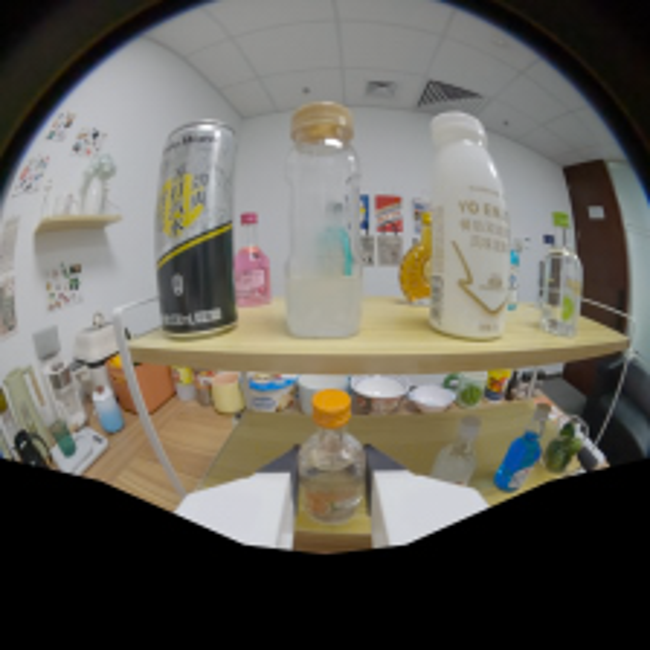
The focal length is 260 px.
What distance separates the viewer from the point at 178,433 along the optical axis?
49.5cm

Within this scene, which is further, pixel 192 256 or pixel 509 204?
pixel 509 204

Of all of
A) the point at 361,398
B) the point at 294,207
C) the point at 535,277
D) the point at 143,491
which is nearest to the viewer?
the point at 294,207

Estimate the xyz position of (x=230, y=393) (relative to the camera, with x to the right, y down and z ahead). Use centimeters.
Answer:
(-23.3, 16.4, 58.1)

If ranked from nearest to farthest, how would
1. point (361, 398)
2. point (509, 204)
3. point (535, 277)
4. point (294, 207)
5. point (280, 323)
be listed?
1. point (294, 207)
2. point (280, 323)
3. point (361, 398)
4. point (509, 204)
5. point (535, 277)

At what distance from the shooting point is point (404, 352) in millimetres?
116

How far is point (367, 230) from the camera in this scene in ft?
5.913

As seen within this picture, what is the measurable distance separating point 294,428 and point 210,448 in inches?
11.15

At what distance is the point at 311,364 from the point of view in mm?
120

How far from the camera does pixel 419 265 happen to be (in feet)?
0.746

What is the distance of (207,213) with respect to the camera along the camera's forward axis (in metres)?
0.127

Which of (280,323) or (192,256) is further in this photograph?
(280,323)

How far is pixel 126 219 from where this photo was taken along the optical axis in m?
0.757

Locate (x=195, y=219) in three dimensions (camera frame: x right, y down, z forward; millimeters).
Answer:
(-74, -62, 123)

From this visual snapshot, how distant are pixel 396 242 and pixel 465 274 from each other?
185.1 centimetres

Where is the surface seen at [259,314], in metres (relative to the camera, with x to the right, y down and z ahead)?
(-0.055, -0.010, 0.210)

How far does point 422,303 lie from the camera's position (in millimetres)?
234

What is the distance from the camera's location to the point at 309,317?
136mm

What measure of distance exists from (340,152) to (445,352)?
0.121 metres

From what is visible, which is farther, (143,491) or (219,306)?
(143,491)

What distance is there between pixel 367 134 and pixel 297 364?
219.3 centimetres

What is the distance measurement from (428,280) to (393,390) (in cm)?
42.8

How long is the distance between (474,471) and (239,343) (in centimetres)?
27.1
